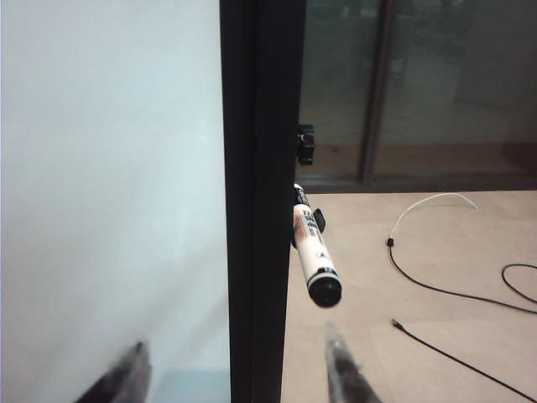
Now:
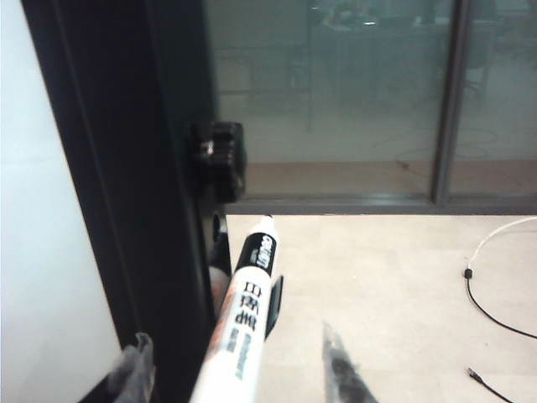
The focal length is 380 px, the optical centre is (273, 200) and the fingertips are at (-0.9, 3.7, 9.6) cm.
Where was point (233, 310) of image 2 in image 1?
[305, 222]
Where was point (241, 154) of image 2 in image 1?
[311, 140]
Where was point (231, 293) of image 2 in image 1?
[297, 216]
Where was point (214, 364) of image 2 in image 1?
[308, 241]
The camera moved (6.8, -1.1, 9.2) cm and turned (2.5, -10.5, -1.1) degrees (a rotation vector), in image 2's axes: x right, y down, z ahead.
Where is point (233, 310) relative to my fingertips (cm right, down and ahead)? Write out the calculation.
Match in image 1: (305, 222)
Lens distortion: small
With the camera's turn undone = (305, 222) rotated by (-2.5, 10.5, 1.1) degrees = (377, 241)
Shift in x = 377 - 233 = 144 px
Pixels from centre = 377 - 273 = 104 px
Depth = (focal length * move right - pixels from centre * move ahead) / shift = (380 * 6.8 - 104 * 9.2) / 144 = (2584 - 956.8) / 144 = 1627.2 / 144 = 11.3 cm
Right of the camera = (x - centre x) * depth / focal length = (233 - 273) * 11.3 / 380 = -1.2 cm
Down from the camera = (y - centre y) * depth / focal length = (310 - 200) * 11.3 / 380 = 3.3 cm
From the fingertips = (right, down, depth) - fingertips = (-1.2, 3.3, 11.3) - (-0.9, 3.7, 9.6) = (-0.3, -0.4, 1.7) cm
Would the fingertips close on that exact spot? no
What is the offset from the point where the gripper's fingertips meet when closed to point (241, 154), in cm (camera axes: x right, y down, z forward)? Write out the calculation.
Match in image 1: (311, 140)
Lens distortion: small
With the camera's turn undone = (311, 140) rotated by (-2.5, 10.5, 1.1) degrees = (384, 157)
Shift in x = 384 - 241 = 143 px
Pixels from centre = 384 - 273 = 111 px
Depth = (focal length * move right - pixels from centre * move ahead) / shift = (380 * 6.8 - 111 * 9.2) / 143 = (2584 - 1021.2) / 143 = 1562.8 / 143 = 10.9 cm
Right of the camera = (x - centre x) * depth / focal length = (241 - 273) * 10.9 / 380 = -0.9 cm
Down from the camera = (y - centre y) * depth / focal length = (154 - 200) * 10.9 / 380 = -1.3 cm
From the fingertips = (right, down, depth) - fingertips = (-0.9, -1.3, 10.9) - (-0.9, 3.7, 9.6) = (0.0, -5.0, 1.3) cm
Would the fingertips close on that exact spot? no
